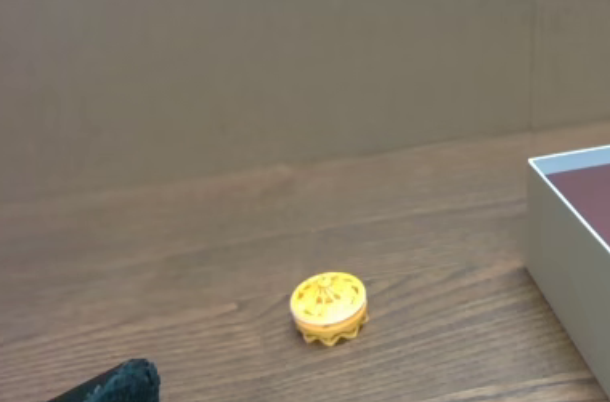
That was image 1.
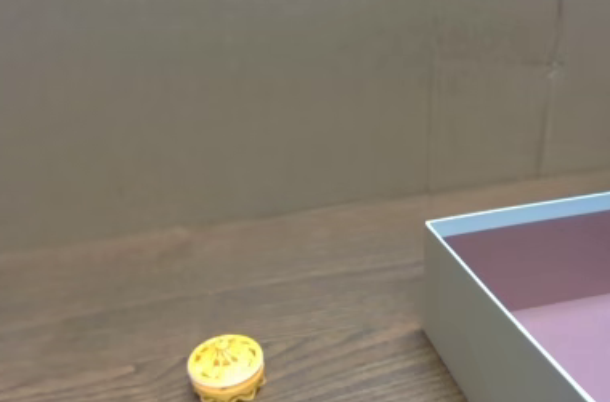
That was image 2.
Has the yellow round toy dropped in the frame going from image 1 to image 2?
yes
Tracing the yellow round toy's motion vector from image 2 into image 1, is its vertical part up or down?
up
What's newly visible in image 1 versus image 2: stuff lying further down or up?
down
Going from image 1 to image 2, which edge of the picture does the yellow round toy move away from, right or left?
right
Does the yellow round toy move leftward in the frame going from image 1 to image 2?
yes
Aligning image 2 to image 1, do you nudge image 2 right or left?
right
